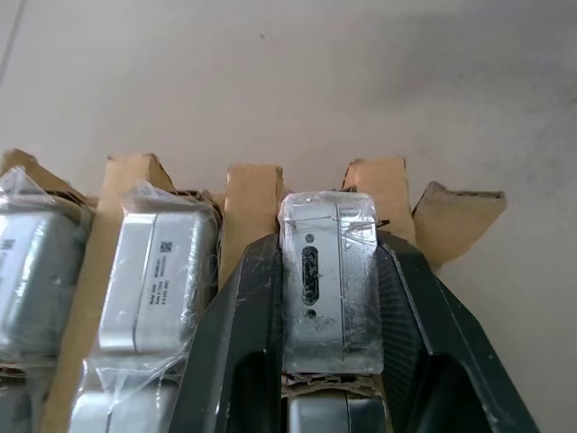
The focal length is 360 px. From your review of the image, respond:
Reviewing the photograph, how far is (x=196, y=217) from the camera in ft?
0.331

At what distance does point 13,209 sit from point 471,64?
0.687 feet

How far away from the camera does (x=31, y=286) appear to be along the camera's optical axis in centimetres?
9.7

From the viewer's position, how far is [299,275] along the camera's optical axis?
0.084 m

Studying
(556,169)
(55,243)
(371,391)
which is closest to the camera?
(371,391)

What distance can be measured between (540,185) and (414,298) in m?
0.125

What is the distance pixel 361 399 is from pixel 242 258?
41 millimetres

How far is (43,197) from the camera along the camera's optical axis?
107 millimetres

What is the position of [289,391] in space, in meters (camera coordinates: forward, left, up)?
(0.079, 0.000, -0.039)

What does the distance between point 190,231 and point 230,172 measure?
0.031m

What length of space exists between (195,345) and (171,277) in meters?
0.035

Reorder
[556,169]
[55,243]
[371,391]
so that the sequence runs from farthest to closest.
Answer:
[556,169]
[55,243]
[371,391]

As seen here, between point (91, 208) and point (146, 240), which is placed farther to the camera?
point (91, 208)

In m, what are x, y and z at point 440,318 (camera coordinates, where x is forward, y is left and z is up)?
(0.063, -0.027, -0.018)

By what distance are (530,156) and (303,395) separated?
0.487ft

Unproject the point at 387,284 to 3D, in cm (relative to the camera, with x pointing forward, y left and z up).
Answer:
(7.8, -2.2, -1.4)

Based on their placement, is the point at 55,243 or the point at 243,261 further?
the point at 55,243

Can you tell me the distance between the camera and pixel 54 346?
0.327 feet

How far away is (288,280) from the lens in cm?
8.4

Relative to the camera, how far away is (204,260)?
0.100 m

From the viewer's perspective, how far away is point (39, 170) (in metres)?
0.120

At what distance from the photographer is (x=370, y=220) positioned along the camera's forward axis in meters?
0.091
